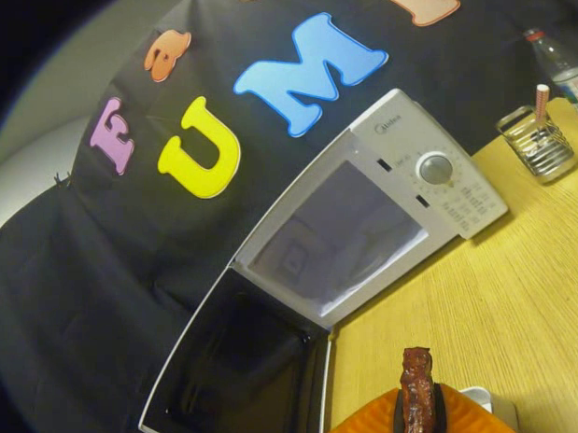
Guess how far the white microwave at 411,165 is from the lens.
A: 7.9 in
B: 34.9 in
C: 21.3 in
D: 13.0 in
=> D
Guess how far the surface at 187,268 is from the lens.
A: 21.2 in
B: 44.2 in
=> B
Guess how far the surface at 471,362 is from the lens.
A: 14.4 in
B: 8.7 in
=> B
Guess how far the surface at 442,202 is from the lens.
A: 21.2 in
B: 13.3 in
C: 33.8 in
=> B
